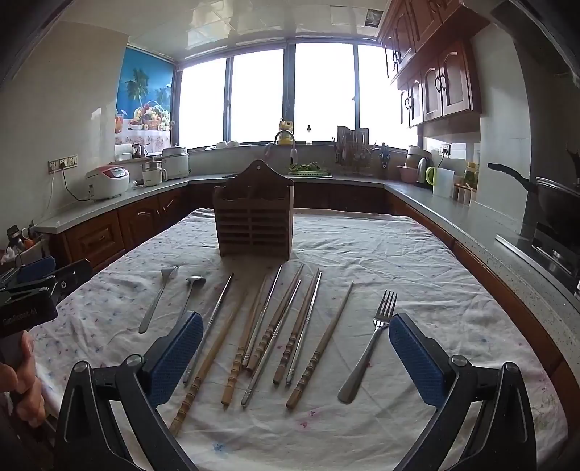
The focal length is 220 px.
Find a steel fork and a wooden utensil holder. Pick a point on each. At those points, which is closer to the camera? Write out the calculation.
Steel fork: at (385, 311), depth ≈ 28.0 cm
Wooden utensil holder: at (254, 205), depth ≈ 36.9 cm
Depths: 28.0 < 36.9
Closer: steel fork
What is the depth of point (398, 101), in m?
1.232
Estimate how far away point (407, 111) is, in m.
1.123
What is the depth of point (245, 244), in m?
0.404
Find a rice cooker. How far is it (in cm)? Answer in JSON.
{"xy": [107, 182], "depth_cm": 86.4}
